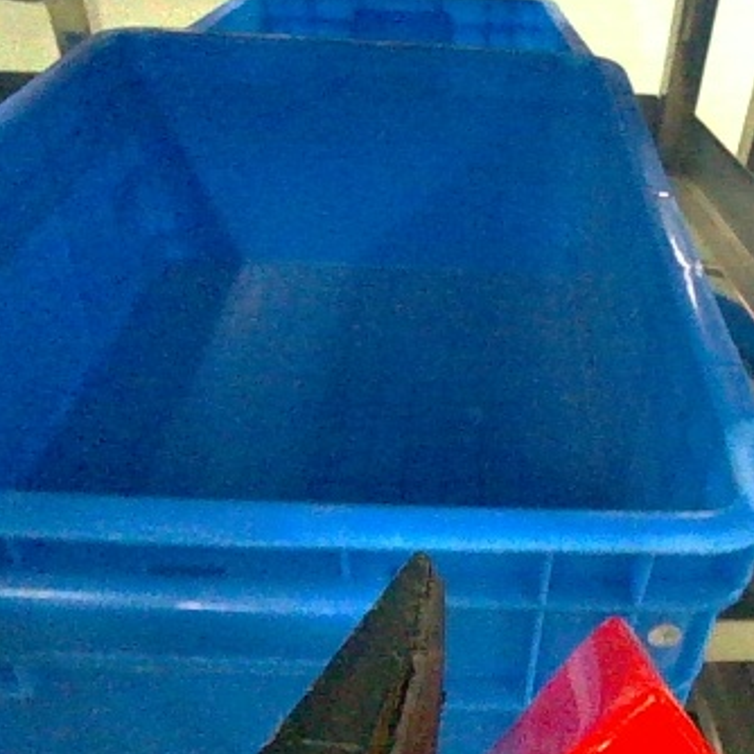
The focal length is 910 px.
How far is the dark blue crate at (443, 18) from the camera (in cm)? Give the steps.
Actual size: about 33.1 cm
Edge pixels: (221, 6), (570, 26)
Size in the image = sqrt((570 - 221)^2 + (26 - 6)^2) = 350 px
Distance from the camera = focal length * actual size / size in the image = 910 * 33.1 / 350 = 86.1 cm
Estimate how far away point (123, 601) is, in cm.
22.6
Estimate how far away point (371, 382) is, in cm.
56.4
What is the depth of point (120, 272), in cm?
56.1
